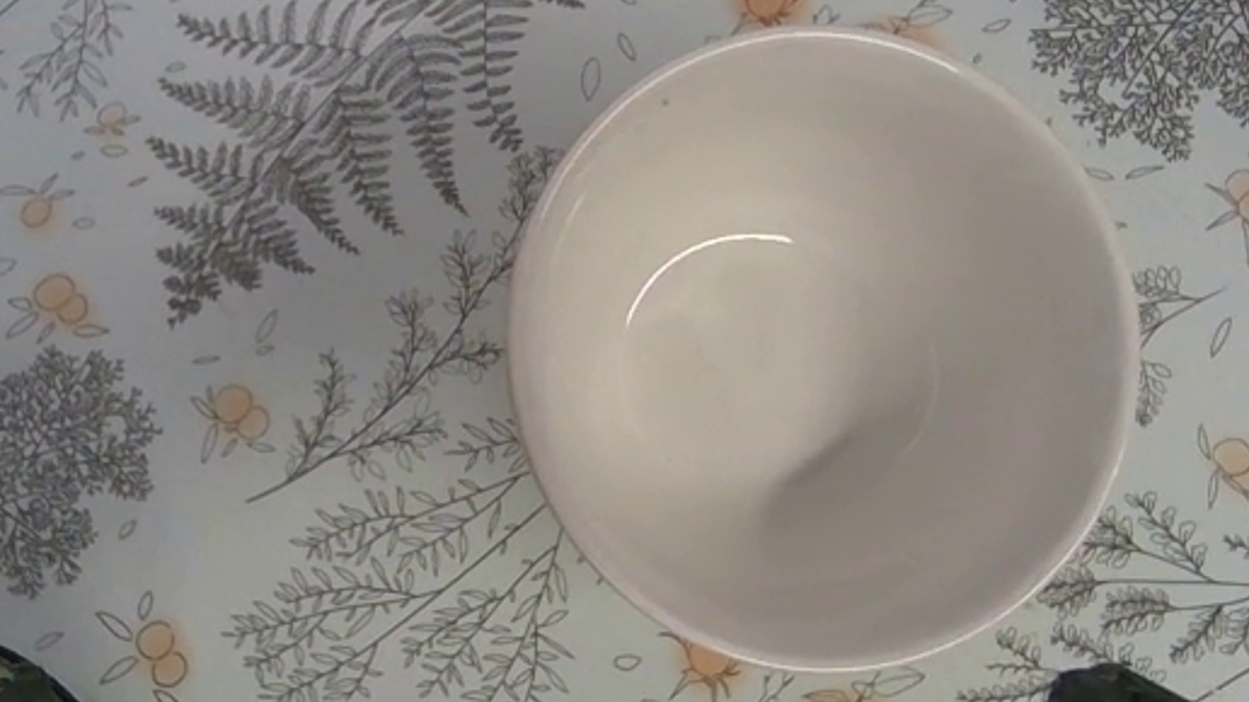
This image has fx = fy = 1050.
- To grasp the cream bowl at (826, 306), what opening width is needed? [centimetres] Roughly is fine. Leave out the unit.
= 11
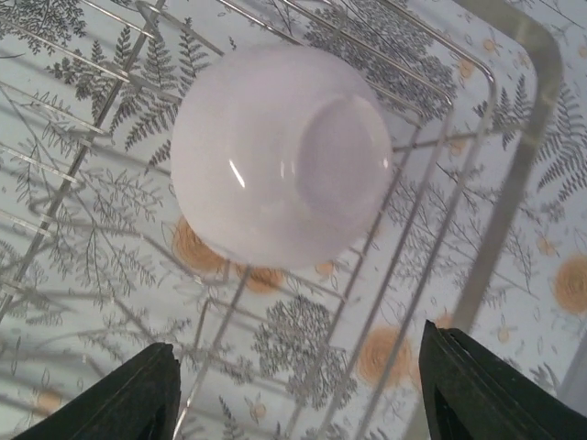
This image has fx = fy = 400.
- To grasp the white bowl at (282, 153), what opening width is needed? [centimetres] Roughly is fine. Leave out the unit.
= 9
